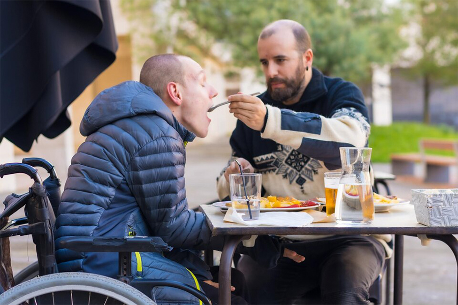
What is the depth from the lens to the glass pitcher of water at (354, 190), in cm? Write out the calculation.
Opposite edges: (356, 147), (354, 224)
Physical span parallel to the image plane ≈ 29.3 cm
Apparent span = √((356 - 354)² + (224 - 147)²) = 77 px
Focal length ≈ 570 px
Distance = focal length × physical span / apparent span = 570 × 29.3 / 77 = 216.9 cm
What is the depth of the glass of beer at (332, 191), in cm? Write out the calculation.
Opposite edges: (332, 172), (332, 214)
Physical span parallel to the image plane ≈ 17.6 cm
Apparent span = 214 - 172 = 42 px
Distance = focal length × physical span / apparent span = 570 × 17.6 / 42 = 238.9 cm
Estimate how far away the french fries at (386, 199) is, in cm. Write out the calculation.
Opposite edges: (373, 197), (399, 201)
Physical span parallel to the image plane ≈ 11.8 cm
Apparent span = √((399 - 373)² + (201 - 197)²) = 26 px
Distance = focal length × physical span / apparent span = 570 × 11.8 / 26 = 258.7 cm
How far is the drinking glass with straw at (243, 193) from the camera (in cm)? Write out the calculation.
Opposite edges: (242, 166), (242, 218)
Physical span parallel to the image plane ≈ 20.2 cm
Apparent span = 218 - 166 = 52 px
Distance = focal length × physical span / apparent span = 570 × 20.2 / 52 = 221.4 cm
